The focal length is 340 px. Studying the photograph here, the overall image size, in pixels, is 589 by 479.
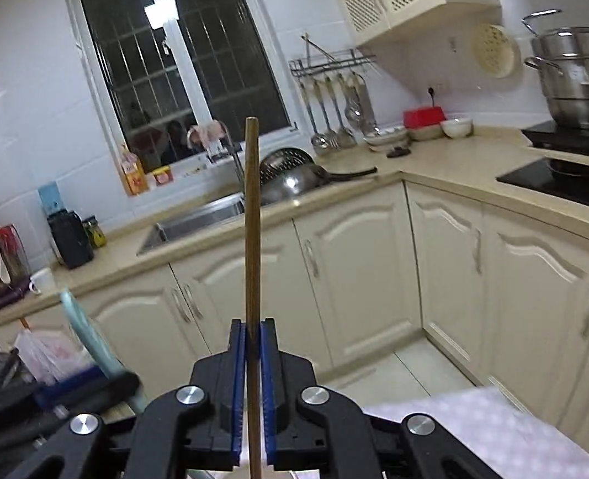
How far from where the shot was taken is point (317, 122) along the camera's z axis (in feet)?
5.335

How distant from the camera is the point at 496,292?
0.850 metres

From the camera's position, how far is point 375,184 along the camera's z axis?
45.60 inches

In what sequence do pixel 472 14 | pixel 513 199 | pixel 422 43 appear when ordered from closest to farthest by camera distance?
pixel 513 199 → pixel 472 14 → pixel 422 43

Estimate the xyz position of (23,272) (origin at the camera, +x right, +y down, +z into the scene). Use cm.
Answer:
(-115.6, 13.9, 112.3)

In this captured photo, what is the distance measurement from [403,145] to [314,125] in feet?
1.471

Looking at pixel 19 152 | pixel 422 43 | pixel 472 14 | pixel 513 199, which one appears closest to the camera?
pixel 513 199

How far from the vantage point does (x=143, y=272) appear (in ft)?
3.421

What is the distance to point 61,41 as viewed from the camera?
116.8cm

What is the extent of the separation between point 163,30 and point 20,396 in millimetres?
1759

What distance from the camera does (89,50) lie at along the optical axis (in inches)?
50.98

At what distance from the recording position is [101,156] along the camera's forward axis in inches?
55.20

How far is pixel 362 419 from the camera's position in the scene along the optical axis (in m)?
0.070

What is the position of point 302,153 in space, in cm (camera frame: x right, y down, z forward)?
(3.7, -36.1, 141.5)

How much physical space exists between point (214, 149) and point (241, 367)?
1.463 metres

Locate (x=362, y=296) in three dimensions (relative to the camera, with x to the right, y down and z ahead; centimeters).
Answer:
(26.5, 21.5, 128.2)

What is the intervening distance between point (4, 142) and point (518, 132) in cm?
226.5

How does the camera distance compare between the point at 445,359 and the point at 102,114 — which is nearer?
the point at 445,359

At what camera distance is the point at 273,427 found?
7.1 cm

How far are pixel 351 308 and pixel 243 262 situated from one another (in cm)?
46.5

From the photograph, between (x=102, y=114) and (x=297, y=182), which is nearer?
(x=297, y=182)

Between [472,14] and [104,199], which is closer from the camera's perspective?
[472,14]

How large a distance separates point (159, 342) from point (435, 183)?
107.9 cm
